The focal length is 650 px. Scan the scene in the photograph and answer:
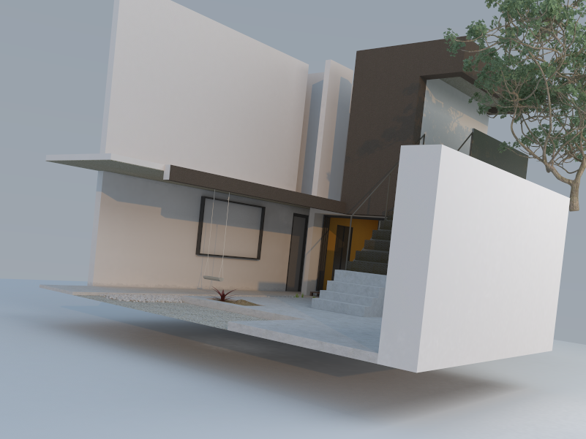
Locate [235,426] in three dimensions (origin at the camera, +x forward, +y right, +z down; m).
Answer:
(6.14, -0.55, 2.01)

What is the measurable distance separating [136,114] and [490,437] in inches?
361

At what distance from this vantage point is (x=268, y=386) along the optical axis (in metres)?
8.14

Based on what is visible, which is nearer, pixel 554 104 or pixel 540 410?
pixel 540 410

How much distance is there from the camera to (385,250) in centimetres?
1243

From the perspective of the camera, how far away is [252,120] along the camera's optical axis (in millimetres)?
15331

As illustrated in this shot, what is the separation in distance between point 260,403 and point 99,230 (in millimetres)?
6418

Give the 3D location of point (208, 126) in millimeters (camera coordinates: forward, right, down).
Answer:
(14316, -1824, -2006)

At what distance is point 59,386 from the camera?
23.2 feet

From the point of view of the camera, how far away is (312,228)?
15944mm

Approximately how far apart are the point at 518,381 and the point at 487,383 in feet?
2.70

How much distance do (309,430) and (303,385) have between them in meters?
2.14

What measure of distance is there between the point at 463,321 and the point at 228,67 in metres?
9.31

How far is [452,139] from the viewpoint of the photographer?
15.4 metres

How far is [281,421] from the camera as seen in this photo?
648cm

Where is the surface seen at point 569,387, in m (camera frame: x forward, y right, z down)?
(10.26, 4.53, 2.74)

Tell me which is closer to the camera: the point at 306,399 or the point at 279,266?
the point at 306,399

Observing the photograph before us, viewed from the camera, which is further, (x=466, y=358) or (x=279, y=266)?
(x=279, y=266)

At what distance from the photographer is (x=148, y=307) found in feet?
33.1

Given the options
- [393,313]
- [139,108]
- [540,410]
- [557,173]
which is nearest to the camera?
[393,313]

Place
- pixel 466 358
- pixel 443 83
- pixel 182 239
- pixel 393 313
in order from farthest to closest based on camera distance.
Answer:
1. pixel 443 83
2. pixel 182 239
3. pixel 466 358
4. pixel 393 313

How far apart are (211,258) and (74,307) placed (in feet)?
10.6

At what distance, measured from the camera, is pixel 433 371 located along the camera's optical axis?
10521 millimetres
